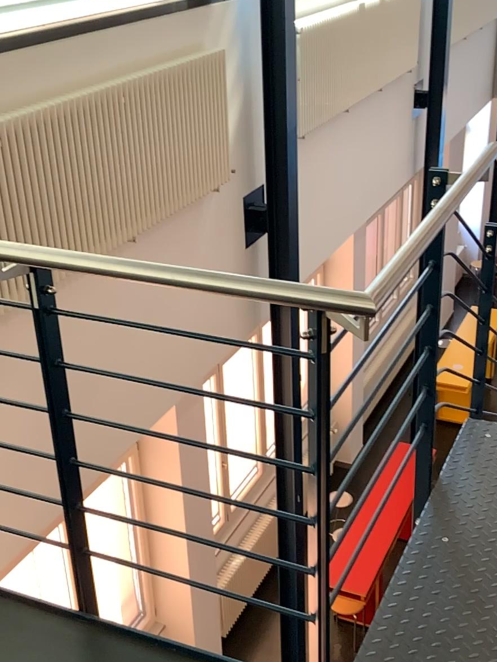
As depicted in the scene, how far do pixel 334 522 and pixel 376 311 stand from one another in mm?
626

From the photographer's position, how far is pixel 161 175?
15.1ft

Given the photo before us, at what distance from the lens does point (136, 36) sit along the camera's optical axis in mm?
4379

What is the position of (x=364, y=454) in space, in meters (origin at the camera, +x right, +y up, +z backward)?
(0.27, -0.29, -2.10)

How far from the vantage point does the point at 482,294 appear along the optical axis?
3419 millimetres

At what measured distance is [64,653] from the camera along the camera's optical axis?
2137mm

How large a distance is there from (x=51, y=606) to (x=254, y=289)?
1139mm

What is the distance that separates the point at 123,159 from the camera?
168 inches

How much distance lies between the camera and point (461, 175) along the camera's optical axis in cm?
231

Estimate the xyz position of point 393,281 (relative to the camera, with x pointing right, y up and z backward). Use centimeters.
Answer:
(27, 9, -167)

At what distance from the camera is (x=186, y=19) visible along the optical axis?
472 centimetres

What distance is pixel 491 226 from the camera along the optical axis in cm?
337

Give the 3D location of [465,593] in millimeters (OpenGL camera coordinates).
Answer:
(553, -669, -2254)

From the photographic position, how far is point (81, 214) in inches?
157
